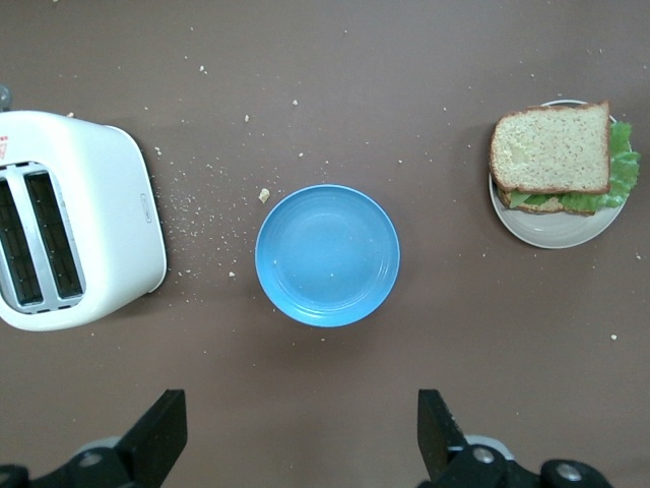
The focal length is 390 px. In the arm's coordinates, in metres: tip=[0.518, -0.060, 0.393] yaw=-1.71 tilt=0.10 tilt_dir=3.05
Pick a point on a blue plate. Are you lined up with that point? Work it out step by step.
Blue plate: pixel (327, 255)
Where the gripper would land: (319, 241)
Offset right in the picture ~ 0.011 m
Offset up in the picture ~ -0.021 m
Picture right, in the arm's axes = (cos(yaw), sin(yaw)) = (cos(-1.71), sin(-1.71)) = (-0.139, -0.990)
Picture up, in the arm's axes = (-sin(yaw), cos(yaw)) = (0.990, -0.139)
Move = offset right * picture right + offset up * picture up = 0.011 * (-0.139, -0.990) + (-0.021) * (0.990, -0.139) = (-0.022, -0.008) m
Goal = tip + move = (0.518, -0.060) + (-0.022, -0.008) = (0.496, -0.068) m
Distance to move = sqrt((-0.022)**2 + (-0.008)**2) = 0.023 m
Lined up (within 0.02 m)? 0.023 >= 0.02, so no
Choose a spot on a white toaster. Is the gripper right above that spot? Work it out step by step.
White toaster: pixel (70, 219)
Where the gripper would land: (319, 241)
Offset right in the picture ~ -0.242 m
Offset up in the picture ~ 0.054 m
Picture right, in the arm's axes = (cos(yaw), sin(yaw)) = (cos(-1.71), sin(-1.71)) = (-0.139, -0.990)
Picture up, in the arm's axes = (-sin(yaw), cos(yaw)) = (0.990, -0.139)
Move = offset right * picture right + offset up * picture up = -0.242 * (-0.139, -0.990) + 0.054 * (0.990, -0.139) = (0.087, 0.232) m
Goal = tip + move = (0.518, -0.060) + (0.087, 0.232) = (0.605, 0.172) m
Distance to move = sqrt(0.087**2 + 0.232**2) = 0.248 m
Lined up (within 0.02 m)? 0.248 >= 0.02, so no
